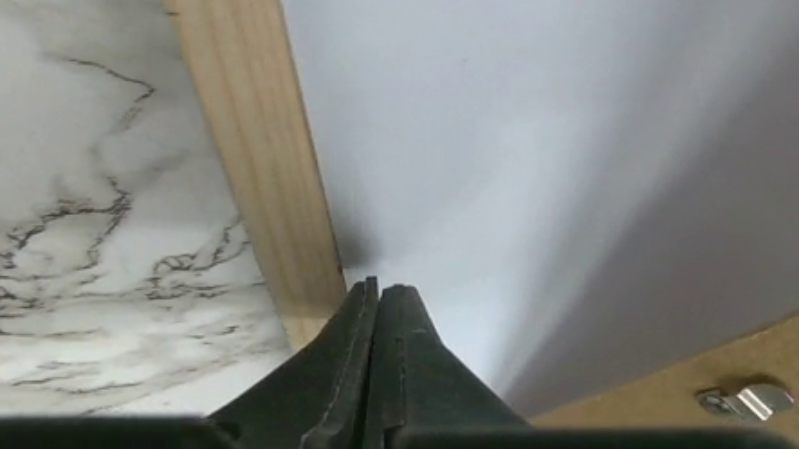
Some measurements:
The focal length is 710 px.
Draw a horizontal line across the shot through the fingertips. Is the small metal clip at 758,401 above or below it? In the shot, the small metal clip at 758,401 is below the fingertips.
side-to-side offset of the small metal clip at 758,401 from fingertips That's 0.073 m to the right.
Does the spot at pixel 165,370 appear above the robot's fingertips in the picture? No.
